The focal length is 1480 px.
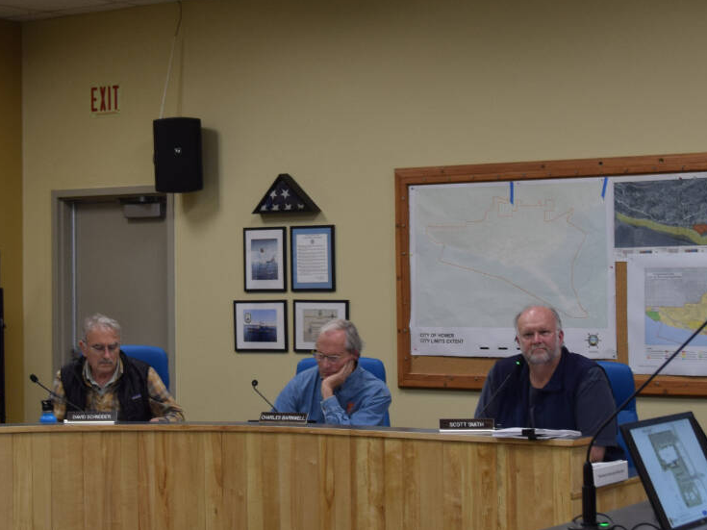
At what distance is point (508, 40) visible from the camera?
697cm

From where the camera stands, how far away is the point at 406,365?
7.26 metres

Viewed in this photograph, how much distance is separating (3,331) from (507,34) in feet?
10.9

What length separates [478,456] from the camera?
476 cm

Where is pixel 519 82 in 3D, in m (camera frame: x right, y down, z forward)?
(0.78, -0.86, 6.93)

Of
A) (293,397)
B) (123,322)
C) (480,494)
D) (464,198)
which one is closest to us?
(480,494)

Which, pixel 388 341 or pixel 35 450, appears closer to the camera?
pixel 35 450

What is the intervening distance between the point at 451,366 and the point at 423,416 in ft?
0.96

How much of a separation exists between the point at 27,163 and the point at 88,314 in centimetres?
98

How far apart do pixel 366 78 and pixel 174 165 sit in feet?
3.89

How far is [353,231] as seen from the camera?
24.5ft

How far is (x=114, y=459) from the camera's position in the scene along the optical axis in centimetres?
531

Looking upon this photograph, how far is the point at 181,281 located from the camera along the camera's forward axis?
26.5 ft

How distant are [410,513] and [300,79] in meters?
3.31

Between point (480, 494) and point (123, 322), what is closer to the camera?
point (480, 494)

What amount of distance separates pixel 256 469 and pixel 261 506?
0.13 metres

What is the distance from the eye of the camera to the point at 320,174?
7574 millimetres

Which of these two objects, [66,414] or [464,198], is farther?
[464,198]

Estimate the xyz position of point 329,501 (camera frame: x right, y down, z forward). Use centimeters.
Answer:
(-8, 80, 504)

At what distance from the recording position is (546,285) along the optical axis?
684cm

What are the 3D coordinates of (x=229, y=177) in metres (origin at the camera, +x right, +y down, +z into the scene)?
(-0.67, -0.47, 7.89)

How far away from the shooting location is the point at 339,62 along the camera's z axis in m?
7.51

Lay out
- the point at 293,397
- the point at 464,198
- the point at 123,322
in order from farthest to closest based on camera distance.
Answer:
the point at 123,322 → the point at 464,198 → the point at 293,397
